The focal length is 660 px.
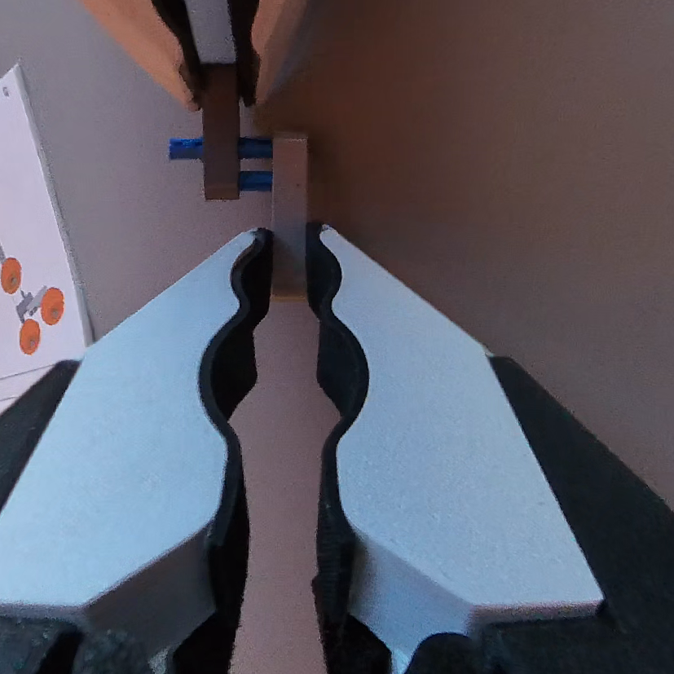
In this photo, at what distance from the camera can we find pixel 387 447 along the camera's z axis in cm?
8.3

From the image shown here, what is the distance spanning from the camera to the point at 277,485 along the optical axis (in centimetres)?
18.3

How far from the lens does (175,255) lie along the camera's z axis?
186mm

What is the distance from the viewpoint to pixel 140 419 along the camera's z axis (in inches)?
3.35

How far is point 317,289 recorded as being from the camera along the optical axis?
12.3cm

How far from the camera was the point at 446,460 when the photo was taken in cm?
8.2

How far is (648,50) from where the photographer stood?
0.110 m

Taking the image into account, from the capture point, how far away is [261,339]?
174 millimetres
